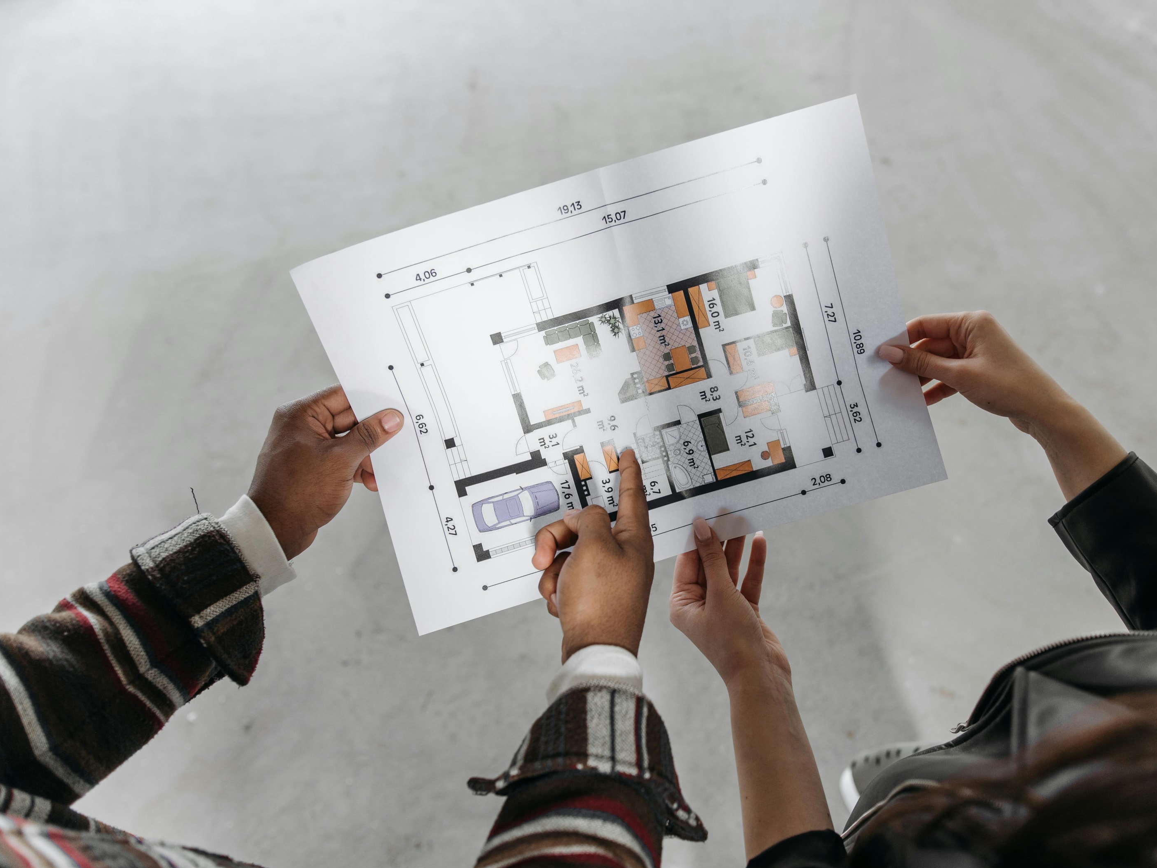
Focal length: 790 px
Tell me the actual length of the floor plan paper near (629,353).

17.6 inches end to end.

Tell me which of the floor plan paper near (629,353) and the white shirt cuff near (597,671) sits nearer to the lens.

Closer: the white shirt cuff

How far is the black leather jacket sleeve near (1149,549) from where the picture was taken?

The depth is 21.5 inches.

